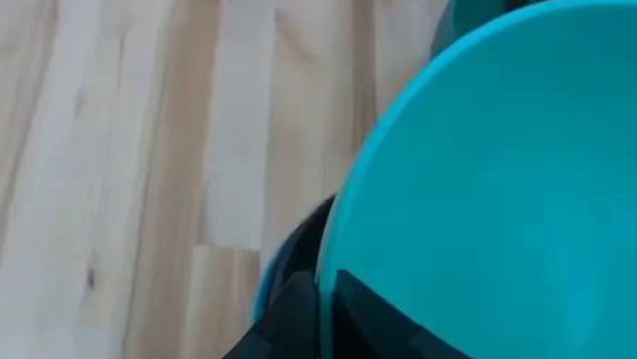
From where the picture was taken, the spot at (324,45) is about 0.385 m away.
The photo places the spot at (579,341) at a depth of 0.152 m.
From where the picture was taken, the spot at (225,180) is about 0.313 m away.
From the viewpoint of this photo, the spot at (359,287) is 0.094 m away.
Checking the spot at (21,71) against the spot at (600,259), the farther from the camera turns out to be the spot at (21,71).
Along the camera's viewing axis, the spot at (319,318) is 0.086 m out.
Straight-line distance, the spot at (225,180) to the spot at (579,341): 0.226 m.
